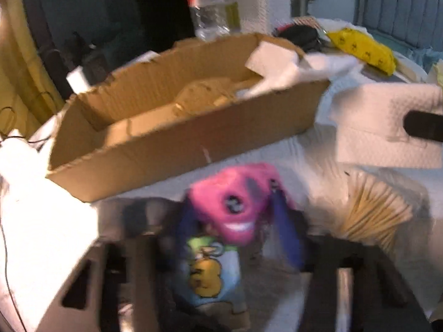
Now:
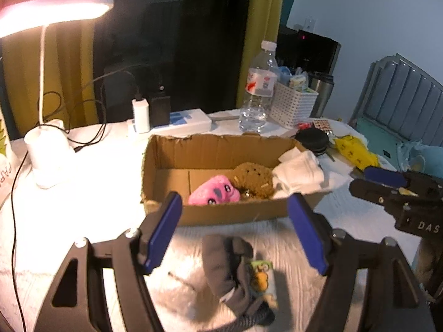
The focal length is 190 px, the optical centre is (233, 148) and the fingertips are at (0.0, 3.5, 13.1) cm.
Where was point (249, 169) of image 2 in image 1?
[193, 87]
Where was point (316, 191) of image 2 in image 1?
[300, 82]
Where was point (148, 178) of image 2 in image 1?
[72, 144]
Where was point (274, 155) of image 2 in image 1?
[236, 61]
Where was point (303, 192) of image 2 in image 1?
[281, 88]
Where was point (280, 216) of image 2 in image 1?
[250, 148]
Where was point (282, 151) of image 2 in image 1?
[247, 53]
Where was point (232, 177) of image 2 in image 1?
[174, 106]
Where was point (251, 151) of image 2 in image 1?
[197, 66]
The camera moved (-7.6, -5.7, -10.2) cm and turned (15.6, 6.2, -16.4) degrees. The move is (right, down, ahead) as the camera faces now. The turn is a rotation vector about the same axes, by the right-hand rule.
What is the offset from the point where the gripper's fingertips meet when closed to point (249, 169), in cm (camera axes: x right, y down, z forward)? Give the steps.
In image 1: (193, 87)
Lens distortion: small
With the camera's turn undone = (193, 87) rotated by (-15.6, -6.2, 16.4) degrees = (185, 128)
Parallax in x = 185 - 249 = -64 px
Pixels from centre = 185 - 233 = -48 px
Depth = (focal length × move right - pixels from centre × move ahead) / parallax = (190 × (-7.6) - (-48) × (-10.2)) / (-64) = (-1444 - 489.6) / (-64) = -1933.6 / (-64) = 30.2 cm
Right of the camera = (x - centre x) × depth / focal length = (249 - 233) × 30.2 / 190 = 2.5 cm
Down from the camera = (y - centre y) × depth / focal length = (169 - 148) × 30.2 / 190 = 3.3 cm
From the fingertips = (right, down, depth) - fingertips = (2.5, 3.3, 30.2) - (0.0, 3.5, 13.1) = (2.5, -0.2, 17.1) cm
Is that point where the fingertips would close? no
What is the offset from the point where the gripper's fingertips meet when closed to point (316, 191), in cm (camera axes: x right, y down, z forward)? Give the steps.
In image 1: (300, 82)
Lens distortion: too large to triangulate
Estimated depth ≈ 23.2 cm
Right of the camera ≈ 11.0 cm
Down from the camera ≈ 5.8 cm
From the fingertips = (right, down, depth) - fingertips = (11.0, 5.8, 23.2) - (0.0, 3.5, 13.1) = (11.0, 2.3, 10.1) cm
Is that point where the fingertips would close? no
